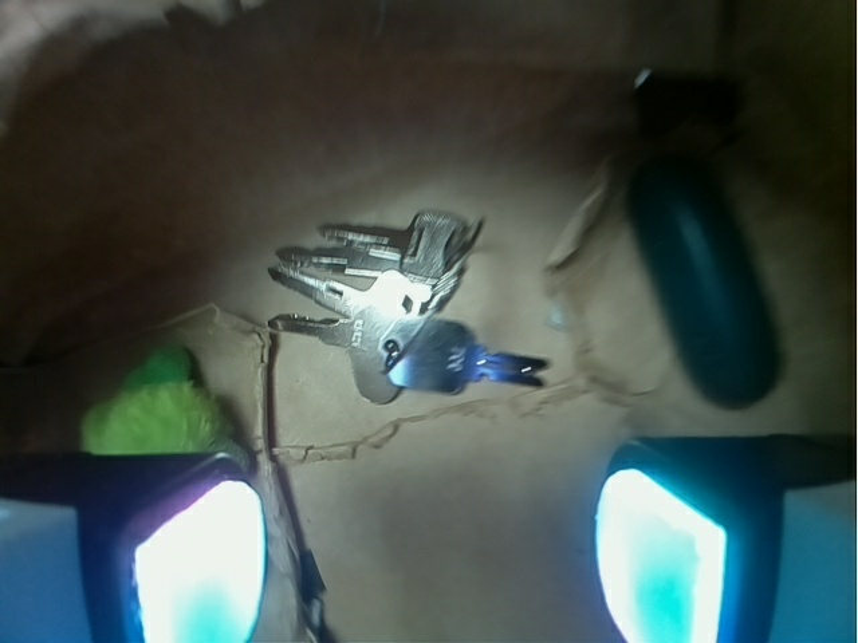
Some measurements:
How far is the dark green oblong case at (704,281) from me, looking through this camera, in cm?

roughly 11.5 cm

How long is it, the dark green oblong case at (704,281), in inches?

roughly 2.9 in

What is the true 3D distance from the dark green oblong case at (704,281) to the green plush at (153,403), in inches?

roughly 6.2 in

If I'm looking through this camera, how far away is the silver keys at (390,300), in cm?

roughly 14.8 cm

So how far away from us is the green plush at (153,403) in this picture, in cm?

roughly 12.3 cm

